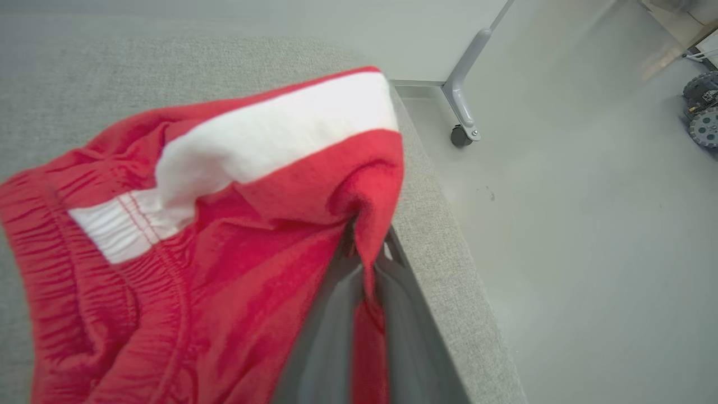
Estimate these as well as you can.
<question>What is the depth value of the small caster located at (x=460, y=138)? Reply in plain English.</question>
<answer>Around 79.4 centimetres.</answer>
<question>How far does the surface at (x=228, y=64) sit from the small caster located at (x=460, y=138)? Reply in plain English.</question>
<answer>~70.4 centimetres</answer>
<question>Ranking the surface at (x=486, y=382) and the surface at (x=184, y=35) by distance from the camera, which comes out farther? Reply in plain English.</question>
<answer>That's the surface at (x=184, y=35).</answer>
<question>Straight-line distance, the surface at (x=486, y=382) to the surface at (x=184, y=35)? Reply in plain English.</question>
<answer>About 33.4 centimetres, straight-line.</answer>
<question>Tell me how far into the scene the surface at (x=228, y=64) sits, measured from the camera. Reply in plain English.</question>
<answer>21.8 centimetres, roughly.</answer>
<question>I want to know how far the surface at (x=463, y=349) is from the surface at (x=486, y=389). Reply in plain English.</question>
<answer>They're about 2.5 centimetres apart.</answer>
<question>What depth does the camera see the surface at (x=418, y=155) at? Reply in plain English.</question>
<answer>Approximately 24.0 centimetres.</answer>
